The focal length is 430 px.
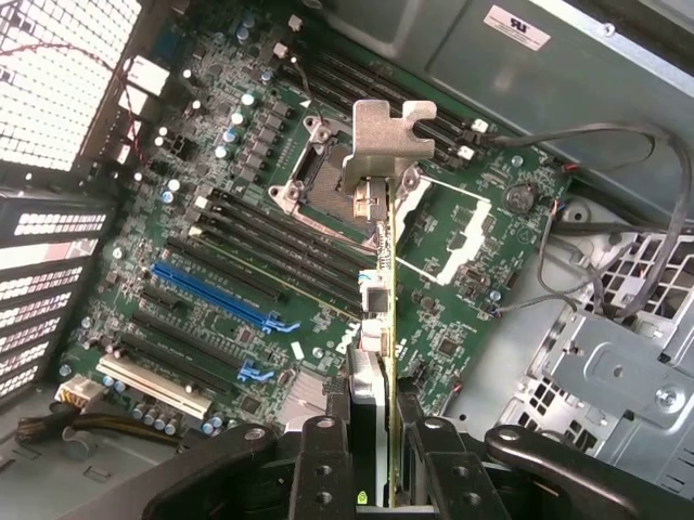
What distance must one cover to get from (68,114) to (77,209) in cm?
5.6

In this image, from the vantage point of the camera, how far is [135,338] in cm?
31.9

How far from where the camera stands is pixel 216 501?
9.1 centimetres

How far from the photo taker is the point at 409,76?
30.2 centimetres

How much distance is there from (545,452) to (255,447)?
66 millimetres

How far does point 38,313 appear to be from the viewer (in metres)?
0.28

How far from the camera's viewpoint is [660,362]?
250 mm

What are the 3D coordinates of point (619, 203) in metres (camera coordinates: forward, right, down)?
(0.332, 0.215, -0.049)

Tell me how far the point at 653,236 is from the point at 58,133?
396mm

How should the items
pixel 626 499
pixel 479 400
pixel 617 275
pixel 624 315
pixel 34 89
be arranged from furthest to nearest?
1. pixel 479 400
2. pixel 617 275
3. pixel 624 315
4. pixel 34 89
5. pixel 626 499

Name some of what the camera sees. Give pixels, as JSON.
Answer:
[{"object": "motherboard", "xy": [455, 282]}]

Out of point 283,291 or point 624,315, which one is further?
point 283,291

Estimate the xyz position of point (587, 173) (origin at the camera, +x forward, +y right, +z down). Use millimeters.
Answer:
(315, 179, -68)

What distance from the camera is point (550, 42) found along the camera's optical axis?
0.643ft

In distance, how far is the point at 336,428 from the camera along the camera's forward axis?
0.11 metres

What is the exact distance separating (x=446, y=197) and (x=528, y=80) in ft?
0.32

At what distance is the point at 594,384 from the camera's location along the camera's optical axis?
0.818 feet

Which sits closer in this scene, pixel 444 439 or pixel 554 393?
pixel 444 439
